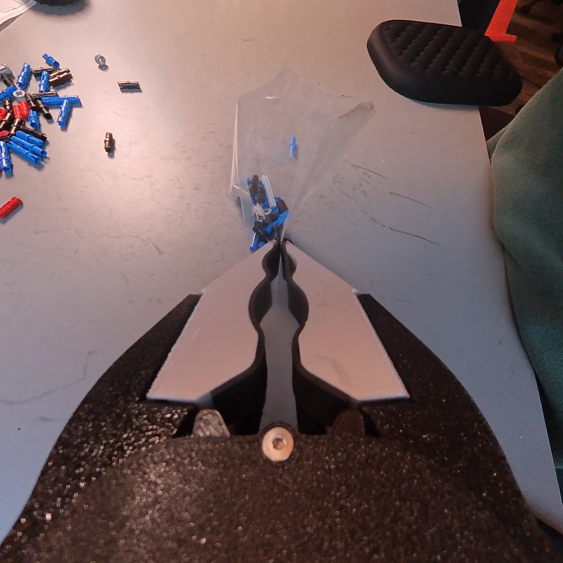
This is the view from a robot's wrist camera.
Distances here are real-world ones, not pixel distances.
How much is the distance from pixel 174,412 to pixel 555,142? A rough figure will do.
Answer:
30 cm
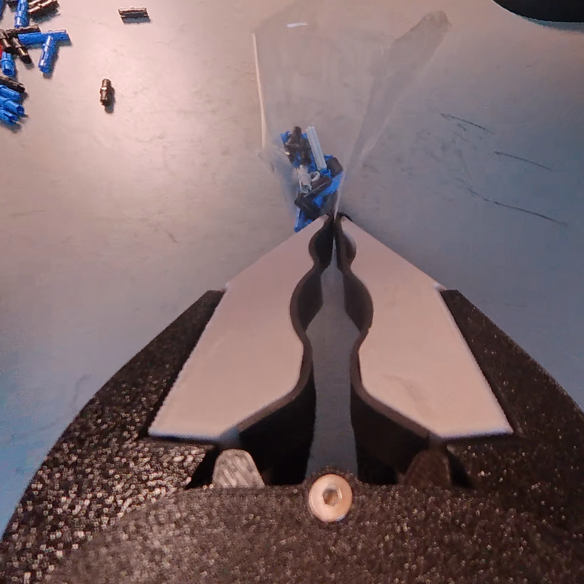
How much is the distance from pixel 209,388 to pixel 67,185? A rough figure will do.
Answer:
17 cm
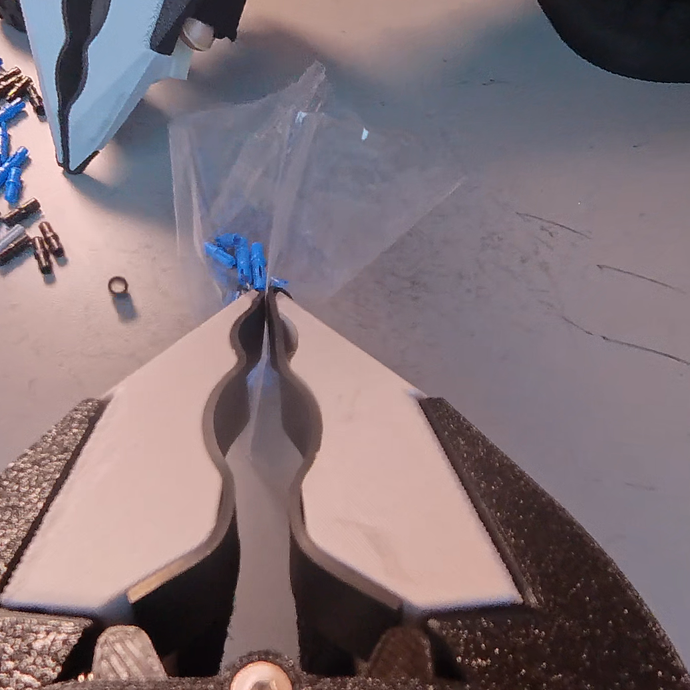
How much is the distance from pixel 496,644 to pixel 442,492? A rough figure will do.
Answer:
2 cm
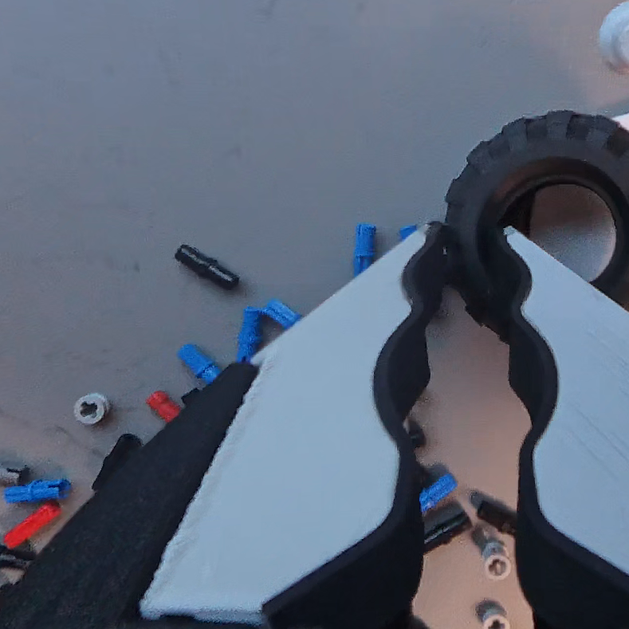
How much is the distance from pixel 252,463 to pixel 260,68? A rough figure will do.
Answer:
12 cm
